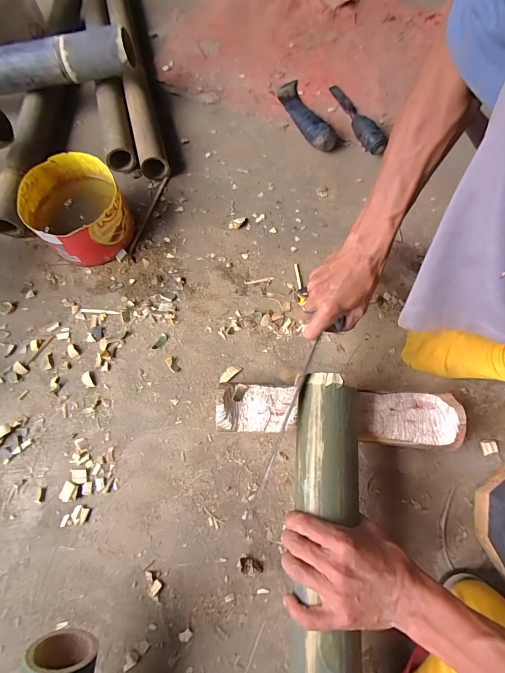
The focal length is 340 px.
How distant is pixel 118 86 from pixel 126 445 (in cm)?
66.5

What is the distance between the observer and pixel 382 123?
2.072ft

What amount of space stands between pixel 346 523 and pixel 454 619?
0.343 ft

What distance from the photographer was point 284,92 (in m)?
0.673

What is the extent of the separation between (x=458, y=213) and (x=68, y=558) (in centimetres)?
56.2

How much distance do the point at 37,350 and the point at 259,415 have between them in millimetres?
362

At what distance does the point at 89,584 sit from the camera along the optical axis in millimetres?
425

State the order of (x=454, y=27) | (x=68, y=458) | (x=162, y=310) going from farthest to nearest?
(x=162, y=310) → (x=68, y=458) → (x=454, y=27)

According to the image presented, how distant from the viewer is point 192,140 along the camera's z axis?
0.654m

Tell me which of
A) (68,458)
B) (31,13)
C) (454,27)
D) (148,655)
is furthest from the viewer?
(31,13)

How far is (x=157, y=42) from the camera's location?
0.747 meters

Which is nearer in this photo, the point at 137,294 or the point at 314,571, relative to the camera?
the point at 314,571

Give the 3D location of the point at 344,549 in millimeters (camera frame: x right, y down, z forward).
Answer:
(86, 198, 321)

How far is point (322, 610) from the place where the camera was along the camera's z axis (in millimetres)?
318

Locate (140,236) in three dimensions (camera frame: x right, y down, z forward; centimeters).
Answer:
(-19.9, -17.9, 59.6)

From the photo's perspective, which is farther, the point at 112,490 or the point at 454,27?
the point at 112,490

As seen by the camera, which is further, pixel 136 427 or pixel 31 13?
pixel 31 13

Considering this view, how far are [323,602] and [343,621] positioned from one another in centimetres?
2.1

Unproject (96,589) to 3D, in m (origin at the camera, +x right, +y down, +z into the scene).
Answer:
(-0.192, 0.311, 0.423)

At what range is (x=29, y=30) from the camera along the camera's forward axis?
0.690m

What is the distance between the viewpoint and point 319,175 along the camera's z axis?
61.4 cm

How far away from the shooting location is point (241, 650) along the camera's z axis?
1.325 feet

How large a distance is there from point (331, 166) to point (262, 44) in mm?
353
